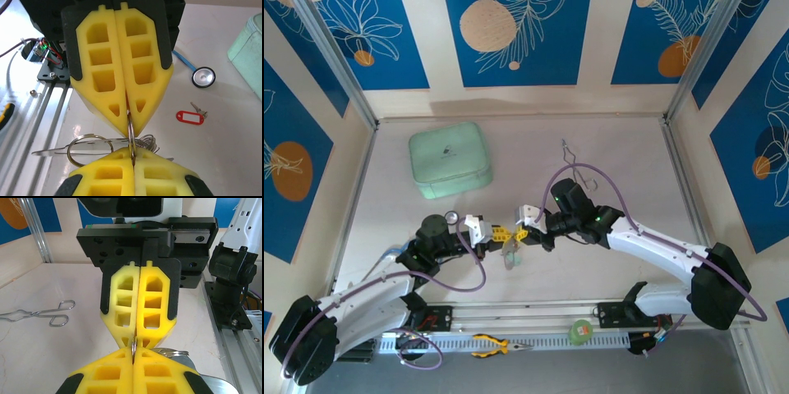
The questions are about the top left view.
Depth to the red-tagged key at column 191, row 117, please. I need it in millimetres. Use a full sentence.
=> The camera is separated from the red-tagged key at column 191, row 117 by 299mm.
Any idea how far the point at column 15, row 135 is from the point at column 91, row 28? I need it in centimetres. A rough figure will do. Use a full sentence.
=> Measured point to point, the point at column 15, row 135 and the point at column 91, row 28 are 28cm apart.
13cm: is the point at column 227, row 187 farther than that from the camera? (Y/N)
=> Y
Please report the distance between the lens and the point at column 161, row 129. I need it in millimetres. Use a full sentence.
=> The point at column 161, row 129 is at a depth of 288mm.
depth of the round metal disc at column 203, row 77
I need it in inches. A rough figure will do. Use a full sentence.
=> The camera sees the round metal disc at column 203, row 77 at a depth of 13in.
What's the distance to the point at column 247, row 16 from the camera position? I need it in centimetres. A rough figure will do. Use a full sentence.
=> The distance between the lens and the point at column 247, row 16 is 50cm.
